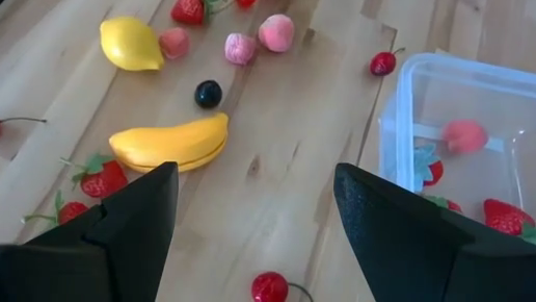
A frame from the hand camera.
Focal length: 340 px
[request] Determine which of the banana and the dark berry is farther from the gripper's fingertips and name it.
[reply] the dark berry
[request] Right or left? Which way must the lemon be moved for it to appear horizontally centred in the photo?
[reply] right
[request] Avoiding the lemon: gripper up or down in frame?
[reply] down
